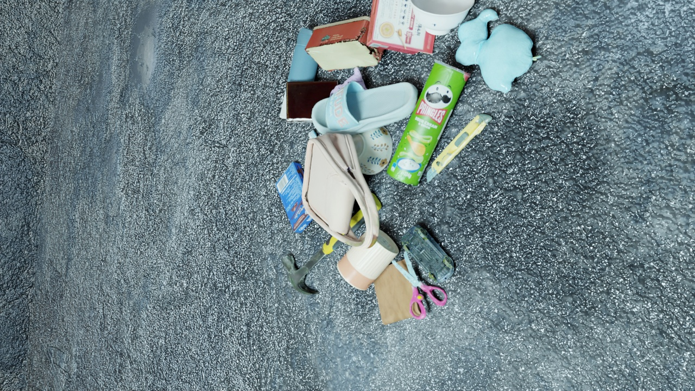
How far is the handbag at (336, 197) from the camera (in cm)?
98.1
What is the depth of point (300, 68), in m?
1.16
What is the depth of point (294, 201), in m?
1.19
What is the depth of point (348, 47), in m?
1.03
